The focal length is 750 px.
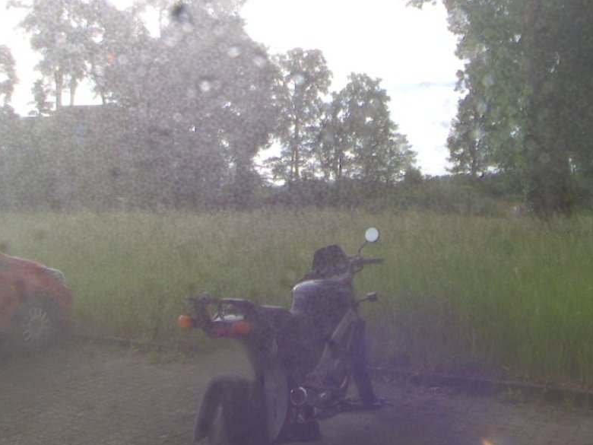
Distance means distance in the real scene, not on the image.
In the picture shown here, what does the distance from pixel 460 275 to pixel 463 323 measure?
55cm

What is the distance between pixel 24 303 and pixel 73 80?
46593 millimetres

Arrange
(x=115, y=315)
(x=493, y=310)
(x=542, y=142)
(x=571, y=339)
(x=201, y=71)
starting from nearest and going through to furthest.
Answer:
(x=571, y=339), (x=493, y=310), (x=115, y=315), (x=542, y=142), (x=201, y=71)

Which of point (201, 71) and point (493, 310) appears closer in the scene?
point (493, 310)

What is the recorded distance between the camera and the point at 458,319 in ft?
22.8

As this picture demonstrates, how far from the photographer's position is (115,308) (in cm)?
857

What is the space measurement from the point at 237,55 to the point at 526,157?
103ft

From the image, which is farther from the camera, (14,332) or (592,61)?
(592,61)

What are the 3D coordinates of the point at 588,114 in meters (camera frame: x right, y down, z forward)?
(7.81, -2.81, 20.34)

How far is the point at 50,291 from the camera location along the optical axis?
7.75m

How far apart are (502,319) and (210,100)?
169 ft

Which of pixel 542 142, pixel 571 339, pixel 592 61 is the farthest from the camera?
pixel 542 142

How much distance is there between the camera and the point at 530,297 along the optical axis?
22.1 feet

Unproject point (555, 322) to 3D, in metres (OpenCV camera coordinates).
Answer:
(2.24, 0.83, 6.61)

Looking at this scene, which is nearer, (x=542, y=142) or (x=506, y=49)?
(x=542, y=142)

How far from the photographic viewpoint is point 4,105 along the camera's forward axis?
237 feet

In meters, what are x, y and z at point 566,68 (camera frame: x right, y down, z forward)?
(6.93, -3.84, 19.46)

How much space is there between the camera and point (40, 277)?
769cm

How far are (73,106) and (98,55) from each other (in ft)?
14.2

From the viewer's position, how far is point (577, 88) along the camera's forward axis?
20.0 metres

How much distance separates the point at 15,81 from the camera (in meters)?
74.0

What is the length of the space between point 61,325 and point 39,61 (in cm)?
5336

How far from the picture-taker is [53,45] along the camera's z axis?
157 feet
